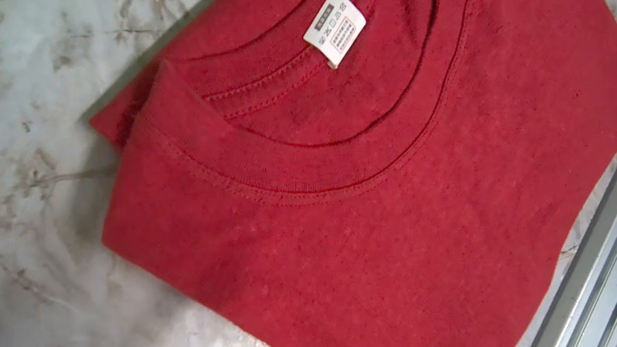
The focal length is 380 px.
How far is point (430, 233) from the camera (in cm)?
18.9
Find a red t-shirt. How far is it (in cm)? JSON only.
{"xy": [356, 205], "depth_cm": 16.9}
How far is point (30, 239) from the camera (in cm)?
13.8
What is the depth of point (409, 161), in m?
0.18
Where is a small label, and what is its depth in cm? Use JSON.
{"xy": [338, 26], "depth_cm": 16.6}
